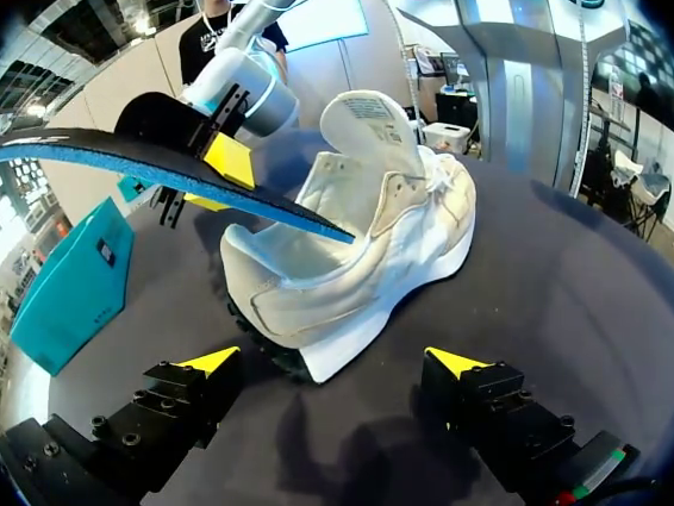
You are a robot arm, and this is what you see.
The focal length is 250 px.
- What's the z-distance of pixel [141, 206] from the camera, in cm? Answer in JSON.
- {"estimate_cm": 73.6}
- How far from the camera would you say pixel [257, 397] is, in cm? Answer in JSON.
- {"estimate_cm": 17.6}
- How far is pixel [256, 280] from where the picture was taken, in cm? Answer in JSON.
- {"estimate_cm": 12.9}
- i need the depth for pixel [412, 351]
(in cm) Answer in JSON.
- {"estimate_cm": 18.1}
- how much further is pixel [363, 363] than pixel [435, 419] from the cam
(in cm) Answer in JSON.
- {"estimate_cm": 4.7}
